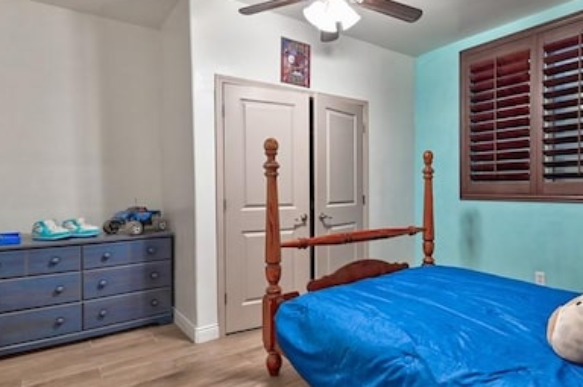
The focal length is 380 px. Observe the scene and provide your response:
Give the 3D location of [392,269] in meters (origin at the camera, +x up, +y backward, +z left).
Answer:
(-0.54, -2.61, -0.74)

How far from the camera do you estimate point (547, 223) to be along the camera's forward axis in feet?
9.49

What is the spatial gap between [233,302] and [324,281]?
1.07 m

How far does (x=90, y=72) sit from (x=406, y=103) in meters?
3.03

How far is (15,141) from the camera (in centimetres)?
320

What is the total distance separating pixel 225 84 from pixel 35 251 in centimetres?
178

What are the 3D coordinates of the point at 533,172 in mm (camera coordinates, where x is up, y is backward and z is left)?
(182, -2979, -2076)

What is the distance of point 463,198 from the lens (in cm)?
357

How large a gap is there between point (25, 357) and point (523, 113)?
4.23 m

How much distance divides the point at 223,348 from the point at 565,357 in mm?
2200

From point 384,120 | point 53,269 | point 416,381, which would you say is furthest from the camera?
point 384,120

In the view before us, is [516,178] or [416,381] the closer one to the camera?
[416,381]

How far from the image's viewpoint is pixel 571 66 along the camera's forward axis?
2.72 meters

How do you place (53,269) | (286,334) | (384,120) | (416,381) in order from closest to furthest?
(416,381), (286,334), (53,269), (384,120)

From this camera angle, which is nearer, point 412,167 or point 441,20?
point 441,20

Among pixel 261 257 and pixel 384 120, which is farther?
pixel 384 120

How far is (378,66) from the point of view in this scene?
384 centimetres

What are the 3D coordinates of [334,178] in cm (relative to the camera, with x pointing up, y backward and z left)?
(15, -359, -44)

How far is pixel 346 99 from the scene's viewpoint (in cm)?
363

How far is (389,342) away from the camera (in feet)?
4.84

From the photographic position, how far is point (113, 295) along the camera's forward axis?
310 cm

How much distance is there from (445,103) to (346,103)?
3.54 ft

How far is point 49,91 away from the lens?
3.29 meters
